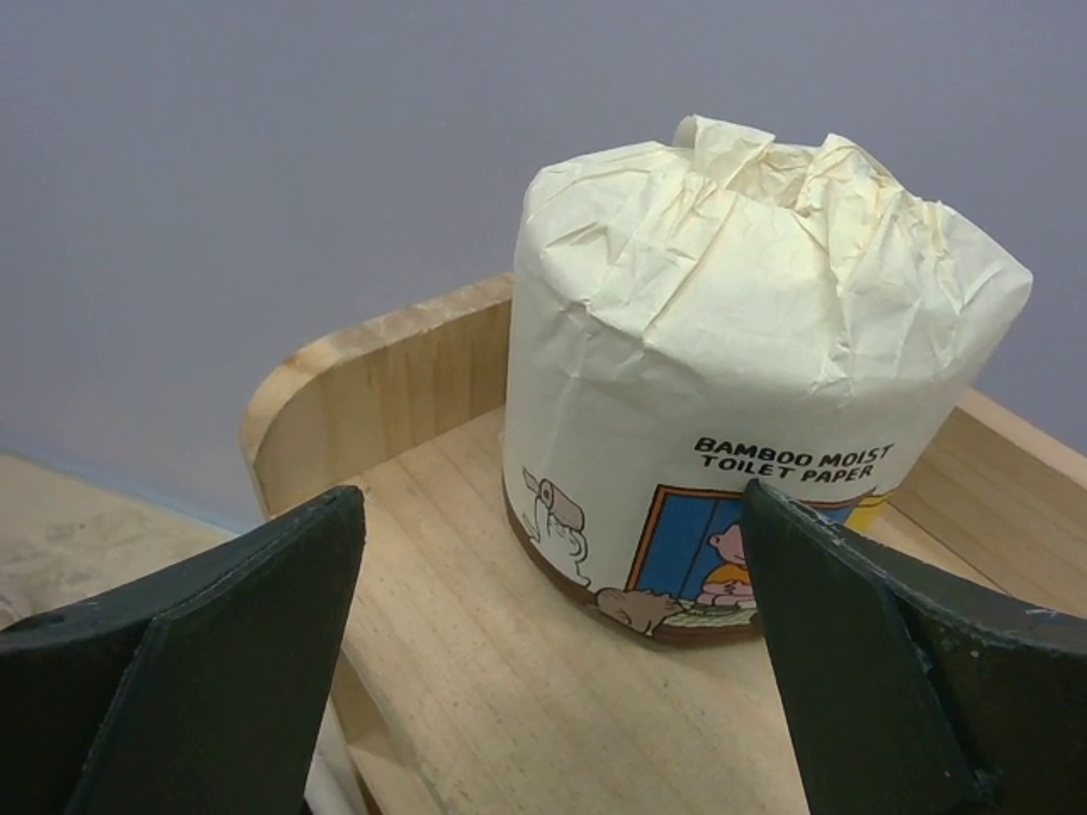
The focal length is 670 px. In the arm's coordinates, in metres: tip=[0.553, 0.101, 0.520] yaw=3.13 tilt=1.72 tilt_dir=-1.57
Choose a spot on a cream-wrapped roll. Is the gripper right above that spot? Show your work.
Cream-wrapped roll: pixel (741, 306)
Going straight down, the gripper lands at: (528, 655)
Gap right in the image: about 0.032 m
Gap up in the image: about 0.008 m
Image right, in the arm's axes = (cos(yaw), sin(yaw)) = (cos(3.13), sin(3.13)) = (-1.000, 0.012)
Image up, in the arm's axes = (-sin(yaw), cos(yaw)) = (-0.012, -1.000)
Move = gap right * image right + gap up * image up = 0.032 * (-1.000, 0.012) + 0.008 * (-0.012, -1.000) = (-0.032, -0.008) m
Goal = tip + move = (0.553, 0.101) + (-0.032, -0.008) = (0.521, 0.093) m
Distance to move = sqrt((-0.032)^2 + (-0.008)^2) = 0.033 m
Lined up (within 0.02 m)? 0.033 >= 0.02, so no
